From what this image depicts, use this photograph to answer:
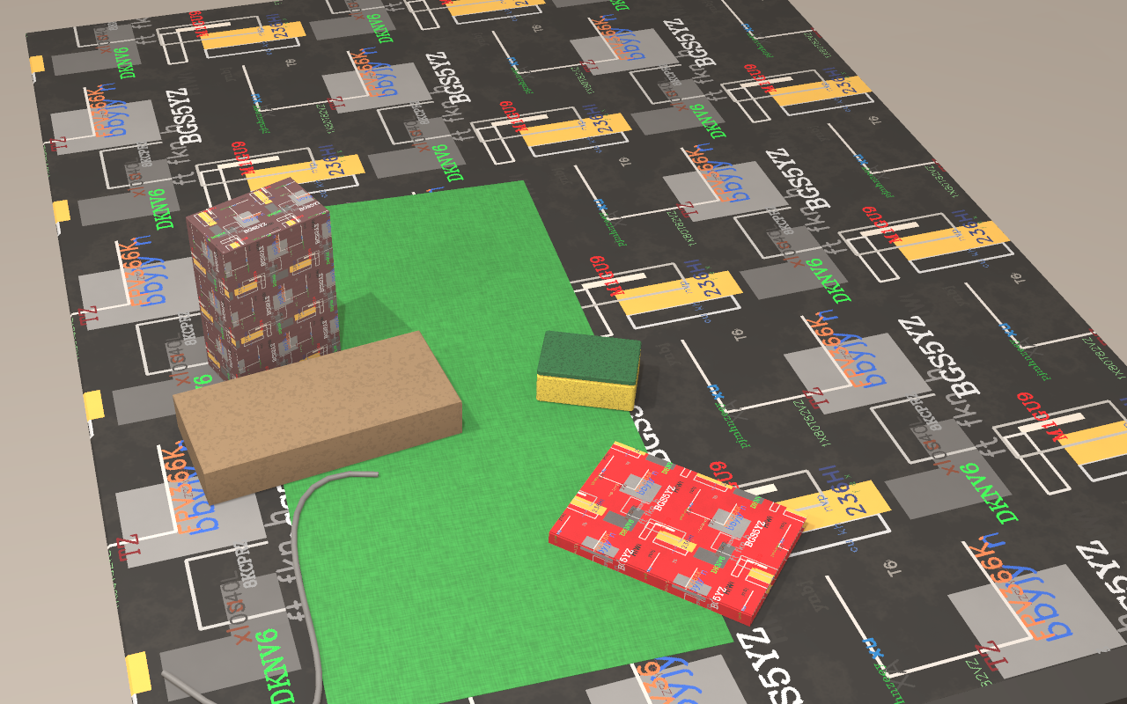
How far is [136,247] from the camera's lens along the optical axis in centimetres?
149.2

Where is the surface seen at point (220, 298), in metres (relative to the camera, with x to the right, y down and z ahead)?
(-0.284, -0.044, 1.272)

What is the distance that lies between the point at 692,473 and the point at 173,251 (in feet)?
1.87

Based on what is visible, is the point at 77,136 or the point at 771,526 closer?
the point at 771,526

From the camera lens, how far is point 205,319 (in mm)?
1323

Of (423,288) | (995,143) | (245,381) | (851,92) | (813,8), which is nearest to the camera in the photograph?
(245,381)

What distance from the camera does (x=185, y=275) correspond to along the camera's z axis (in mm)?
1462

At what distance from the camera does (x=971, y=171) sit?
2883 millimetres

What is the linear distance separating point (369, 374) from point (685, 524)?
299mm

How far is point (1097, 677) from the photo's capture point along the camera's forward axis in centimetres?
56.2

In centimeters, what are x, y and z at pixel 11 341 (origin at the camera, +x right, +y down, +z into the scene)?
(-87.1, -1.7, 242.5)

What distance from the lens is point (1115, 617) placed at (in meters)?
1.18

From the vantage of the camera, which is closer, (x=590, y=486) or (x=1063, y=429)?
(x=590, y=486)

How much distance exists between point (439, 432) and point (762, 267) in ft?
1.28

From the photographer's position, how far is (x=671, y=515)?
1.23 m

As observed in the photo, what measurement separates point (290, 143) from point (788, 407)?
63.0cm

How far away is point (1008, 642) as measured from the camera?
115.9 centimetres
